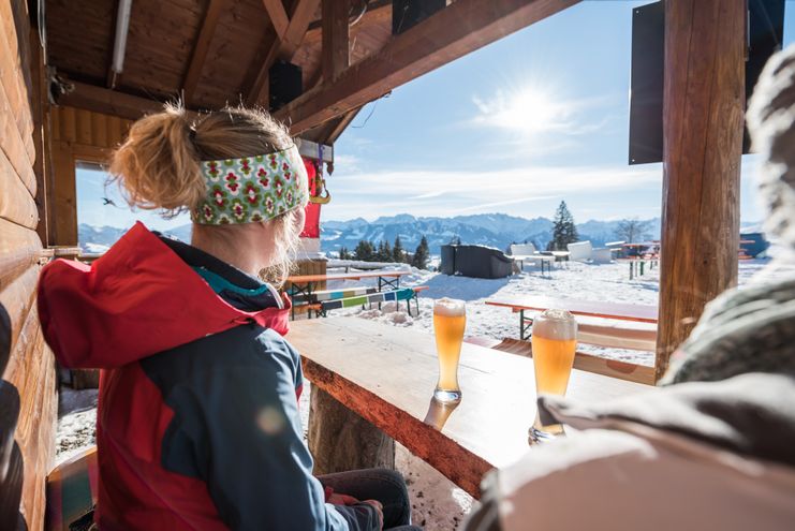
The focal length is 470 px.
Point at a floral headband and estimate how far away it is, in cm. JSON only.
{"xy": [252, 188], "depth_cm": 83.6}
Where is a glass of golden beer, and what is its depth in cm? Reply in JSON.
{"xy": [553, 360], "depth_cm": 77.0}
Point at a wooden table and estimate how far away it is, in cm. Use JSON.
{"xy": [410, 382], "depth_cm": 101.8}
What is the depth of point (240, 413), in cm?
59.6
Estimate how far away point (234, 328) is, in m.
0.662
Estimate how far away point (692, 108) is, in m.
1.019
